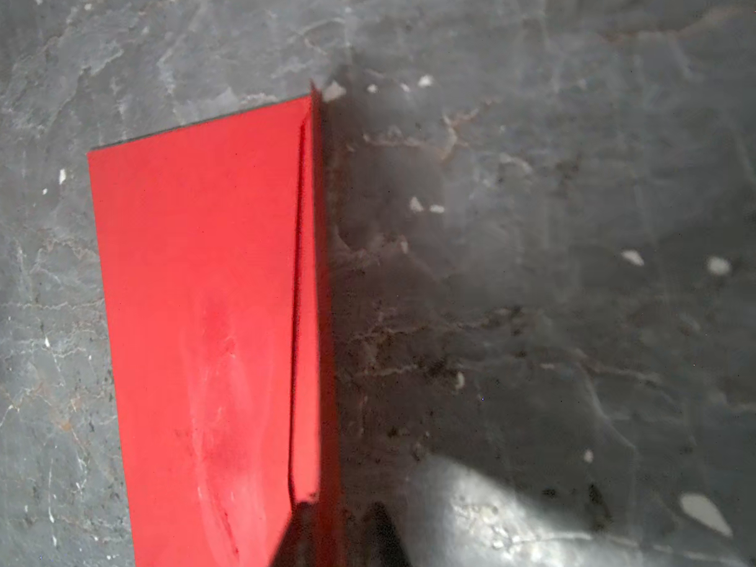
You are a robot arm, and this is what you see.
Input: Suppose the red envelope at (208, 361) gets nudged to the left in the picture; would it end up more centred?
Output: no
Input: With col = 1 - int(2 * x / width), which index would the red envelope at (208, 361) get, column 1 or column 0?
Output: column 1
